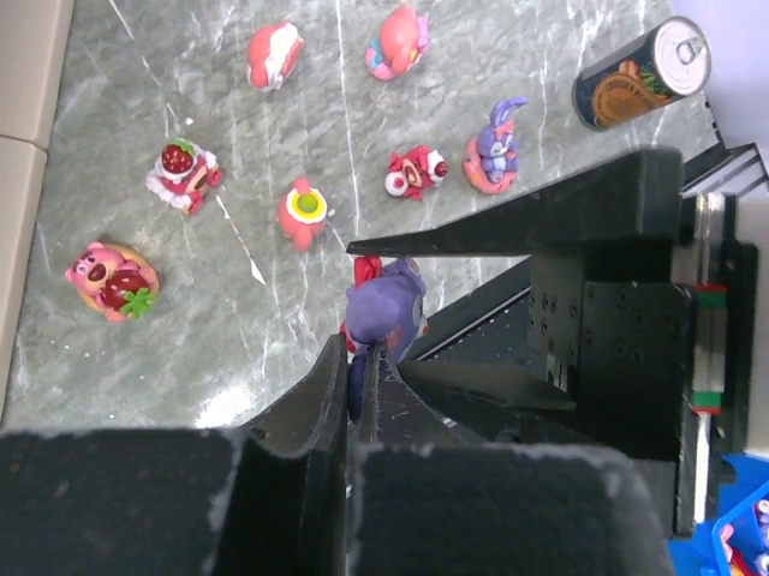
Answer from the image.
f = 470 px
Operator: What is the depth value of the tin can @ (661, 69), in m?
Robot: ~0.432 m
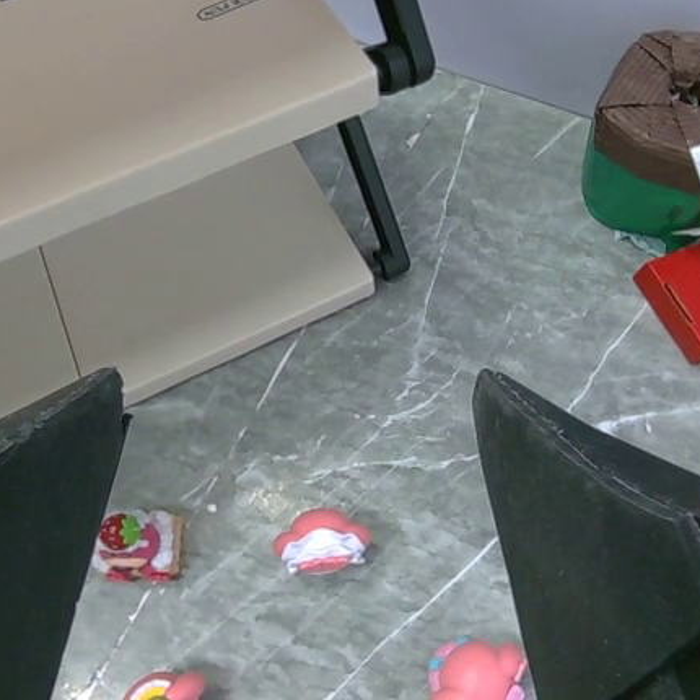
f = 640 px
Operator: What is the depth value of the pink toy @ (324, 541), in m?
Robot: ~0.377 m
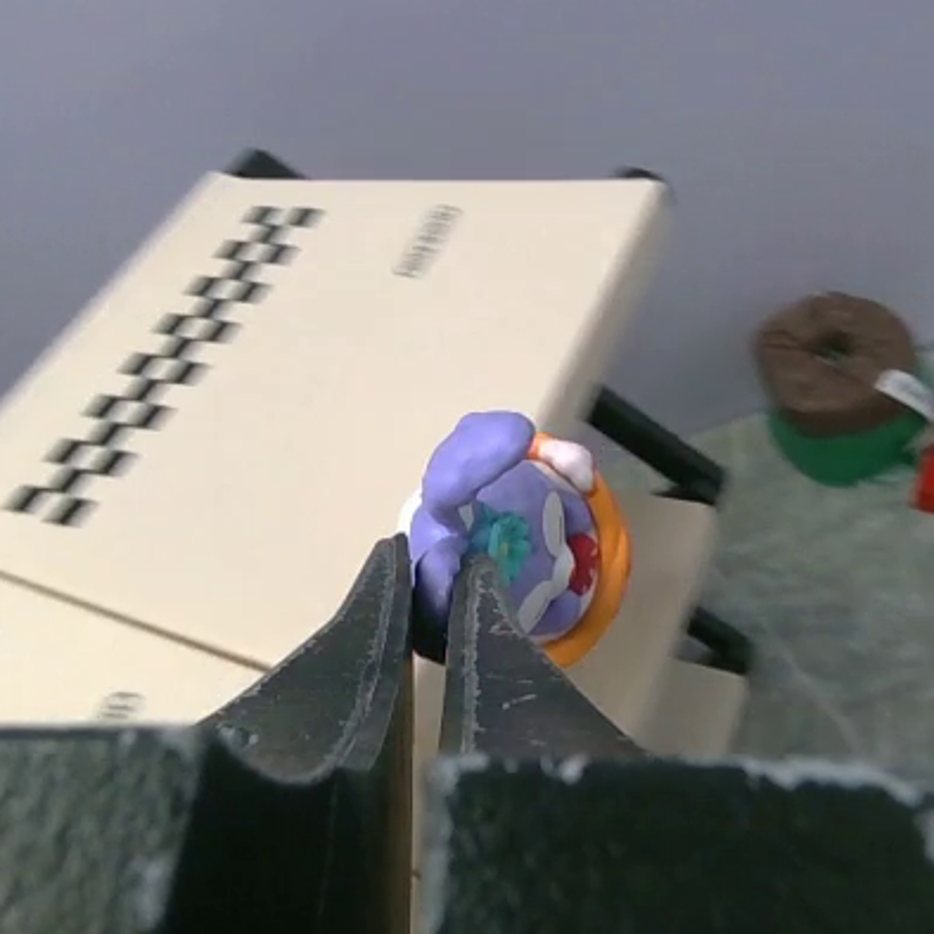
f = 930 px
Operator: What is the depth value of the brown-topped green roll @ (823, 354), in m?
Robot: ~0.717 m
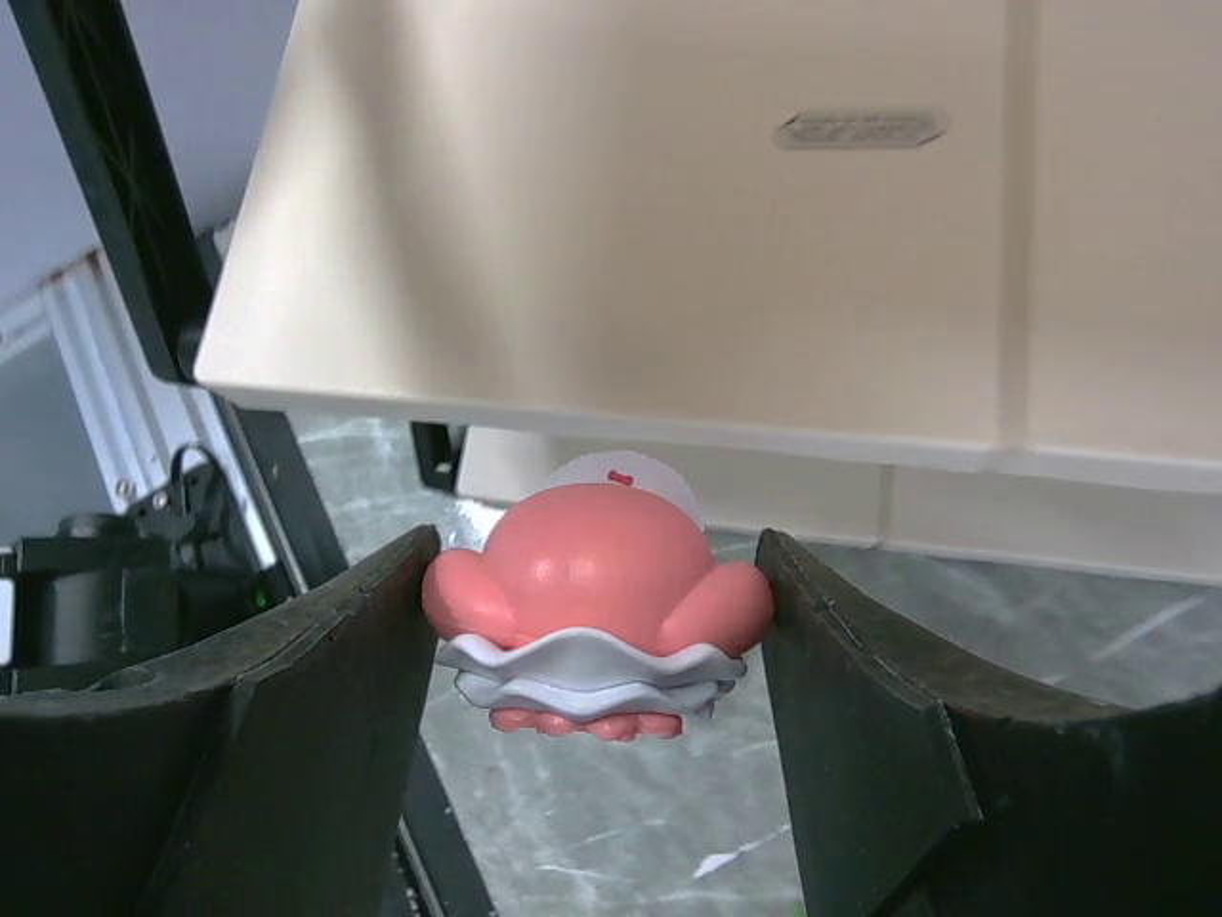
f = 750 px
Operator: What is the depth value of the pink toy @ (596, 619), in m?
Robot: ~0.113 m
